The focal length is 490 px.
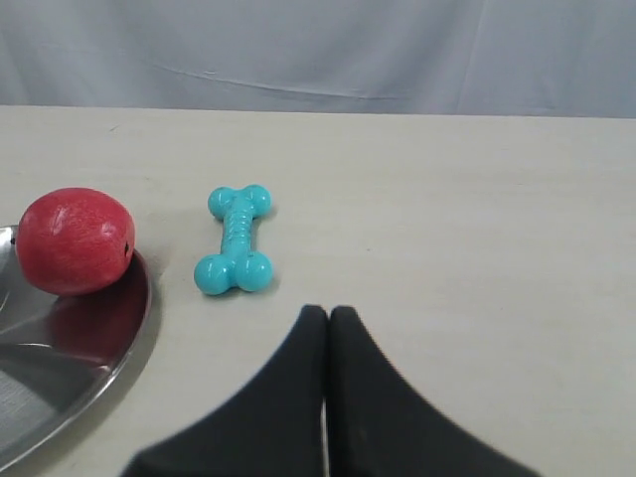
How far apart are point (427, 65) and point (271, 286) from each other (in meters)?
0.722

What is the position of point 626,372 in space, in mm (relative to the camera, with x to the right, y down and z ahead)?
(198, 98, 316)

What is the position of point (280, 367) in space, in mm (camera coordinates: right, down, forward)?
(-6, 26, 86)

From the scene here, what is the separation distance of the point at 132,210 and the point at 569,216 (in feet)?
1.378

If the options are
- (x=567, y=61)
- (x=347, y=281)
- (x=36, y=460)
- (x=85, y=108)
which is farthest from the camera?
(x=567, y=61)

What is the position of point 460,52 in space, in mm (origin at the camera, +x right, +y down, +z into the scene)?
(275, -318, 944)

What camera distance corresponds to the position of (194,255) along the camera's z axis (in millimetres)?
429

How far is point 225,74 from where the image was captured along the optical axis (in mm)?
1023

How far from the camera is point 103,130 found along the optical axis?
2.151 ft

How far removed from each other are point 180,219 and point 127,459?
0.240 metres

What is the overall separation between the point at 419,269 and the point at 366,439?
1.147 ft

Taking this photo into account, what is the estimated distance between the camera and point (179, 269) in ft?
1.361

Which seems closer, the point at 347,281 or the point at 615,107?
the point at 347,281

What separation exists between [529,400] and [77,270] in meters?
0.315

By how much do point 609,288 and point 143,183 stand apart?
0.451m

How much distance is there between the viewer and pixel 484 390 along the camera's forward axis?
12.16 inches

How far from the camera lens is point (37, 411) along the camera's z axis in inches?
12.01

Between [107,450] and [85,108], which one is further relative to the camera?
[85,108]

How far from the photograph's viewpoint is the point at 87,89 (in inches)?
40.94

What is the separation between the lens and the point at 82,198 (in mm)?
368

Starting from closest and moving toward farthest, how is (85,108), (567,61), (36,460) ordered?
(36,460)
(85,108)
(567,61)

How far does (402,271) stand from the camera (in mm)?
402

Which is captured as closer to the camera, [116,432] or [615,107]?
[116,432]
